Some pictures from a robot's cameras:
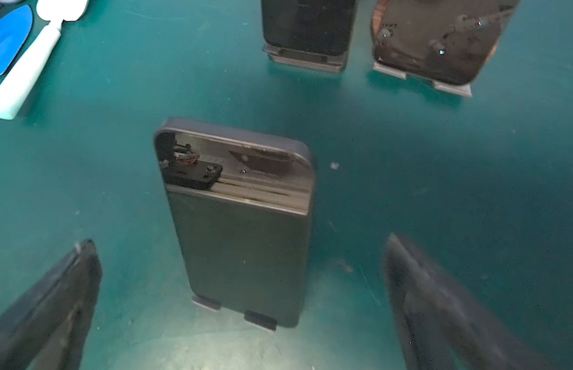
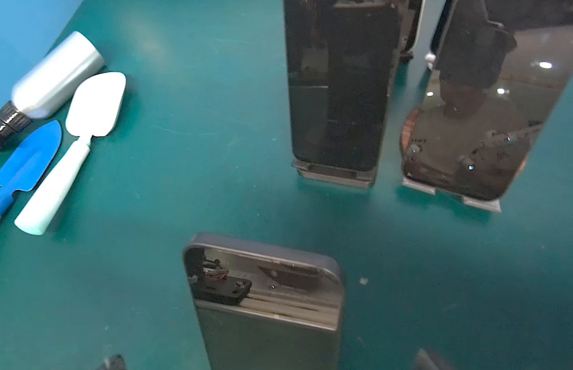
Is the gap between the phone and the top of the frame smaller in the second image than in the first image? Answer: No
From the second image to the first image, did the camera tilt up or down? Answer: Down
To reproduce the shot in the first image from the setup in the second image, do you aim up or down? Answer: Down
